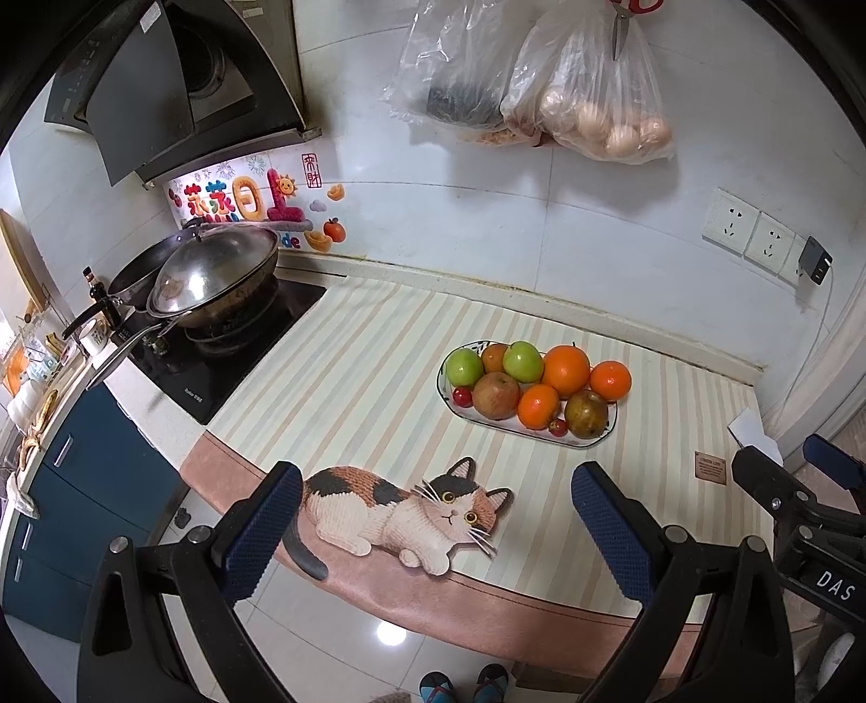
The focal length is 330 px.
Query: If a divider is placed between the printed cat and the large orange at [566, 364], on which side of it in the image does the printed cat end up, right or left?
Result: left
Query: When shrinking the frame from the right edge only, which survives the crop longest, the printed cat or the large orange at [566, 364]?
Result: the printed cat
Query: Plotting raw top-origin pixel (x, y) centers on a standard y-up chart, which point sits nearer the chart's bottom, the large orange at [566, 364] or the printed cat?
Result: the large orange
